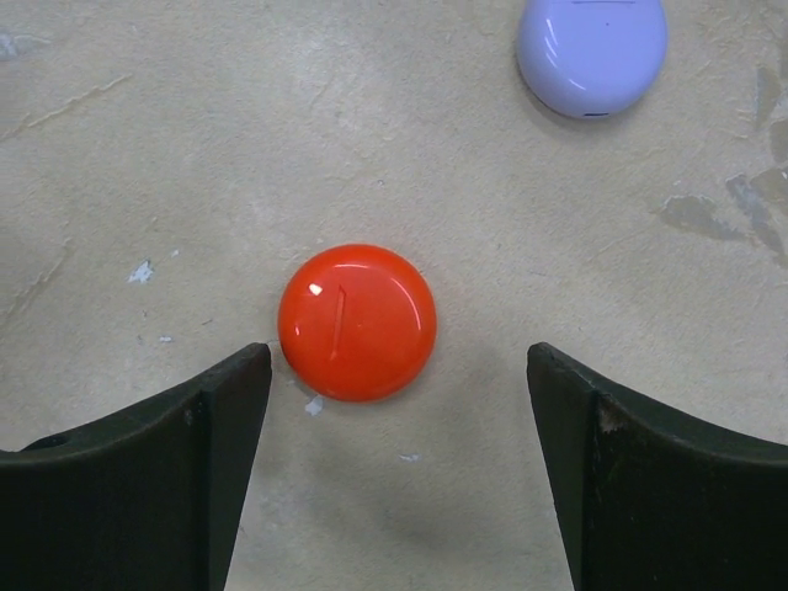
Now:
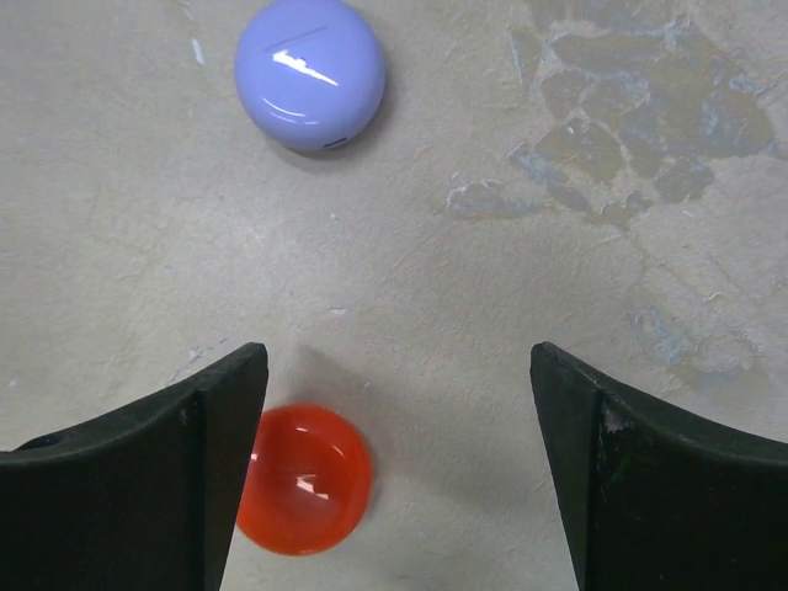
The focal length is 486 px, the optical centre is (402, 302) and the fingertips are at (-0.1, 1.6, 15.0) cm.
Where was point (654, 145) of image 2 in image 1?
out of view
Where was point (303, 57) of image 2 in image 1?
[608, 23]
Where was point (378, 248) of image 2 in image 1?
[592, 228]
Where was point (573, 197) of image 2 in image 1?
[770, 236]
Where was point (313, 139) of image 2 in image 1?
[580, 103]
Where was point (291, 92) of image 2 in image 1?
[580, 50]
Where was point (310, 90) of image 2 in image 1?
[596, 54]
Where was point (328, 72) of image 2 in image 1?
[620, 45]
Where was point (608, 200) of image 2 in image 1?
out of view
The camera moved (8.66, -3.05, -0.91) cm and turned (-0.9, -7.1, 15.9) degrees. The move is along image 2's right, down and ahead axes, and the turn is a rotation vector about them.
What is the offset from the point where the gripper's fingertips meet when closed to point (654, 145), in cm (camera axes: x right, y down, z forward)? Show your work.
In image 1: out of view, so can't triangulate
Estimated depth ≈ 16.8 cm
Right of the camera = (x - centre x) · depth / focal length = (654 - 402) · 16.8 / 486 = 8.7 cm
Down from the camera = (y - centre y) · depth / focal length = (145 - 302) · 16.8 / 486 = -5.4 cm
Offset = (right, down, depth) - fingertips = (8.7, -5.4, 16.8) - (-0.1, 1.6, 15.0) = (8.8, -7.0, 1.8) cm
Would the fingertips close on that exact spot? no
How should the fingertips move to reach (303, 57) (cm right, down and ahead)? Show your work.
In image 1: (608, 23)
Lens distortion: small
With the camera's turn undone = (608, 23) rotated by (0.9, 7.1, -15.9) degrees = (592, -60)
Shift in x = 592 - 303 = 289 px
Pixels from centre = 592 - 402 = 190 px
Depth = (focal length · move right - pixels from centre · move ahead) / shift = (486 · 8.66 - 190 · (-0.91)) / 289 = (4208.76 - (-172.9)) / 289 = 4381.66 / 289 = 15.2 cm
Right of the camera = (x - centre x) · depth / focal length = (303 - 402) · 15.2 / 486 = -3.1 cm
Down from the camera = (y - centre y) · depth / focal length = (57 - 302) · 15.2 / 486 = -7.7 cm
Offset = (right, down, depth) - fingertips = (-3.1, -7.7, 15.2) - (-0.1, 1.6, 15.0) = (-3.0, -9.3, 0.2) cm
Would the fingertips close on that exact spot? no
